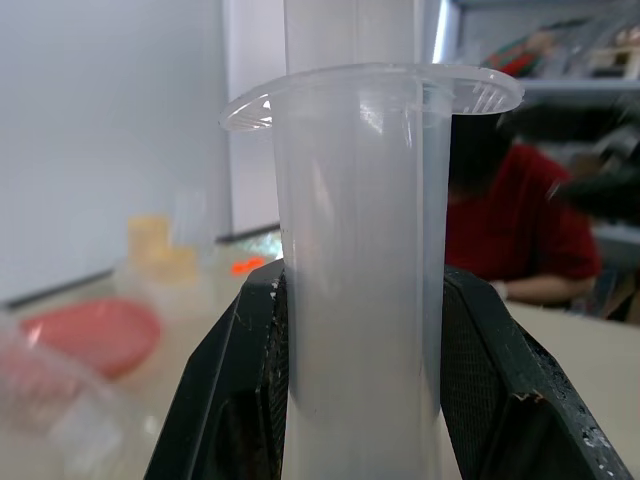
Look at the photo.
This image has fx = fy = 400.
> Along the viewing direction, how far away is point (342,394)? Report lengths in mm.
82
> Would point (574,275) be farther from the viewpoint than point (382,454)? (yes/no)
Yes
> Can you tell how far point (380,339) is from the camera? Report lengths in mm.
78
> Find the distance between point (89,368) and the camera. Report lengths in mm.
337
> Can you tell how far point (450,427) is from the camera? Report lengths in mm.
78
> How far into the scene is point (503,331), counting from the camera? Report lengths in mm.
65
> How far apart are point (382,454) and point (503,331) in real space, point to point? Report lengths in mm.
39
